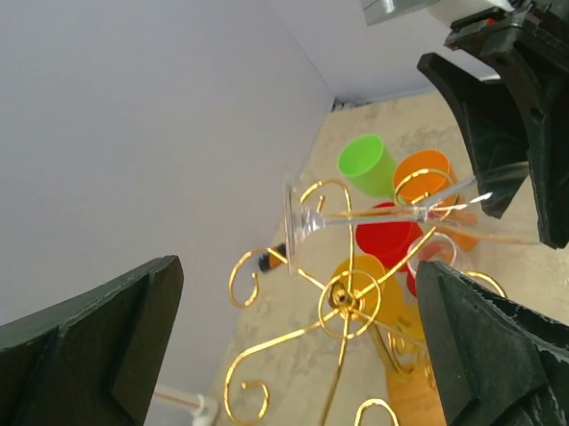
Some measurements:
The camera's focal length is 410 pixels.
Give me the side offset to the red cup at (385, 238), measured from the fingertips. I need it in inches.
right 3.9 inches

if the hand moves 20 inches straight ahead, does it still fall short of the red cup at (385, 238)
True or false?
false

